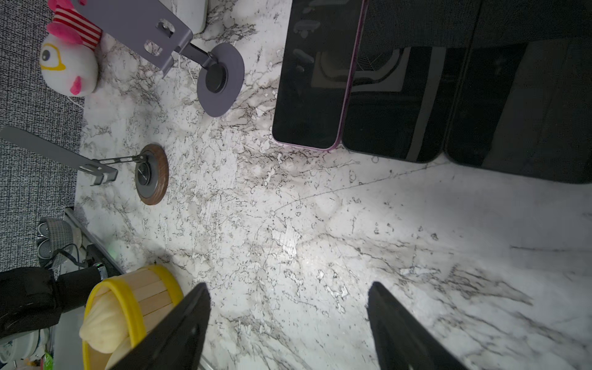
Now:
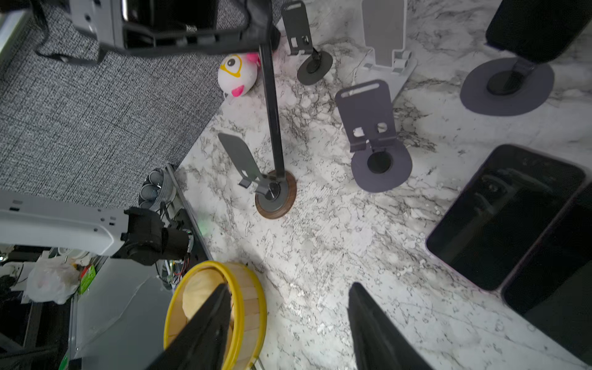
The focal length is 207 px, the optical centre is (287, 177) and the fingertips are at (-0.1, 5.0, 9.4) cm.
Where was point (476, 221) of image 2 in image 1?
[304, 81]
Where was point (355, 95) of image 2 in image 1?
out of view
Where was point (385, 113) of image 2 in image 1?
[161, 10]
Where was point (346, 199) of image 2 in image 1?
[205, 137]
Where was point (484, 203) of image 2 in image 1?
[304, 57]
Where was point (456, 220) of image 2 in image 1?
[288, 92]
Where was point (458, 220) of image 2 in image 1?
[289, 90]
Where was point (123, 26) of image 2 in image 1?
out of view
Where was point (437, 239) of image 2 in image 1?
[280, 122]
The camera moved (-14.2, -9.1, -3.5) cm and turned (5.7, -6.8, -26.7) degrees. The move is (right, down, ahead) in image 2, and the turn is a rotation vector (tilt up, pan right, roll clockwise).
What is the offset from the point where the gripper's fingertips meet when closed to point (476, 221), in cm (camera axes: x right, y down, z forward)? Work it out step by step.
In image 1: (304, 81)
Lens distortion: small
With the camera's turn undone = (304, 81) rotated by (-5.7, 6.8, 26.7) degrees = (364, 125)
Shift in x = 364 - 476 = -112 px
Pixels from centre = 364 - 287 = 77 px
Depth = (focal length * move right - pixels from centre * move ahead) / shift = (207 * (-14.2) - 77 * (-3.5)) / (-112) = (-2939.4 - (-269.5)) / (-112) = -2669.9 / (-112) = 23.8 cm
Right of the camera: about 21.8 cm
Down from the camera: about 4.7 cm
From the fingertips = (right, down, depth) - fingertips = (21.8, 4.7, 23.8) - (-0.1, 5.0, 9.4) = (21.9, -0.3, 14.4) cm
If I closed now, would that point be between the fingertips? no
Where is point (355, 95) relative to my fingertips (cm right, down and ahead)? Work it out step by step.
In image 1: out of view, so can't triangulate
Estimated depth: about 23.8 cm
Right of the camera: about 7.9 cm
Down from the camera: about -8.8 cm
From the fingertips = (right, down, depth) - fingertips = (7.9, -8.8, 23.8) - (-0.1, 5.0, 9.4) = (8.0, -13.8, 14.4) cm
If I closed now, would that point be between the fingertips? no
